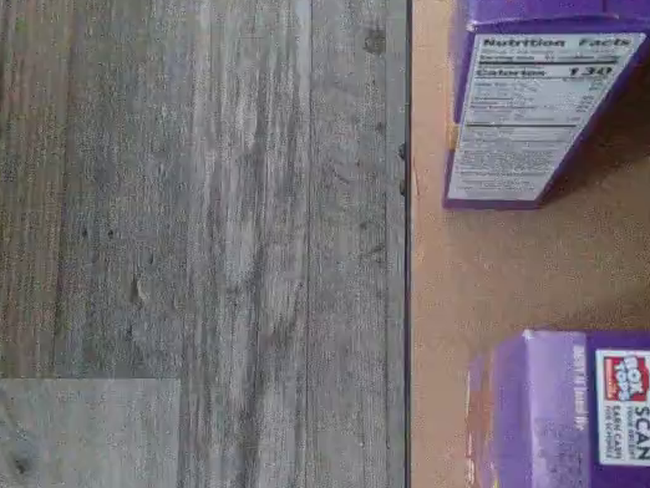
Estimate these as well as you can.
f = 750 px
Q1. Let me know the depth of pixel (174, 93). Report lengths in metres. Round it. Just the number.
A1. 0.48

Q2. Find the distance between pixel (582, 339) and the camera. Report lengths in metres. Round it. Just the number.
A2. 0.17

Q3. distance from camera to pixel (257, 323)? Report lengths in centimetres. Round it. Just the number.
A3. 45

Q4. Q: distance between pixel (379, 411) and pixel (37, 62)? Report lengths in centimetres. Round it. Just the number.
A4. 31

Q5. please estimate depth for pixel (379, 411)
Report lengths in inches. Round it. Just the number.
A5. 17

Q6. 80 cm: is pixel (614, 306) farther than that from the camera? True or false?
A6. false

